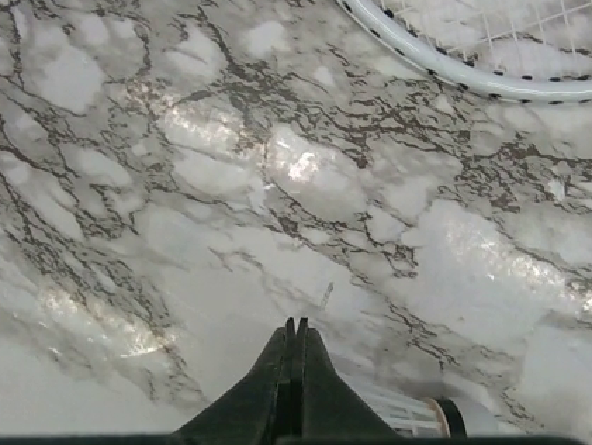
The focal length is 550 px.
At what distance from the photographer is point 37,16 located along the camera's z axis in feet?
0.647

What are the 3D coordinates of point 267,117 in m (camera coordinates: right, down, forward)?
(-0.010, -0.036, 0.194)

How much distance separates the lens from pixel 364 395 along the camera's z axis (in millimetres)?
191

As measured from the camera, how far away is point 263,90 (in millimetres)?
194

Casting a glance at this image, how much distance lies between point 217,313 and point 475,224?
0.317ft

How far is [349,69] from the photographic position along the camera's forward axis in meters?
0.192

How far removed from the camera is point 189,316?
198 millimetres

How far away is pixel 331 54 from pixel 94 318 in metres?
0.125

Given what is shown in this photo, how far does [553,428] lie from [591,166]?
0.311ft

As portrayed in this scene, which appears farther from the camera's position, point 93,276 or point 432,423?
point 93,276

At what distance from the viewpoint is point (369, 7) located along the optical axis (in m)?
0.182

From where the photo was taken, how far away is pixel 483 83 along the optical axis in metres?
0.181

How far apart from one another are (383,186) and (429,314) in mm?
48

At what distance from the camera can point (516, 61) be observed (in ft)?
0.614

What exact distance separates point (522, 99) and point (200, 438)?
0.508 feet

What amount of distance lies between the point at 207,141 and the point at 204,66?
0.025 metres

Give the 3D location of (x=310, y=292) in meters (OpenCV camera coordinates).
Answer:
(0.005, 0.025, 0.195)

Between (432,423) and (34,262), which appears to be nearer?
(432,423)

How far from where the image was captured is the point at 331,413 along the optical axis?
0.086 meters

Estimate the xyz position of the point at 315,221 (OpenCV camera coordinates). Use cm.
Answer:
(0.7, 0.0, 19.4)
